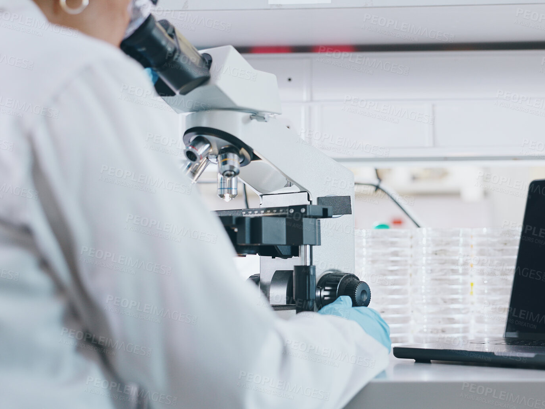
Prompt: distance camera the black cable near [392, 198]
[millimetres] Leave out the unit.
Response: 1193

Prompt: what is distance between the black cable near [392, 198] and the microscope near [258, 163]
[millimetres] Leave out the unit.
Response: 494

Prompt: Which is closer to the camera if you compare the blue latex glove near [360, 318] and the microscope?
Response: blue latex glove

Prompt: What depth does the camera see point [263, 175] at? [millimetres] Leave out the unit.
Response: 744

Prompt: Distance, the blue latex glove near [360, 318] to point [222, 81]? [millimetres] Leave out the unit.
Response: 265

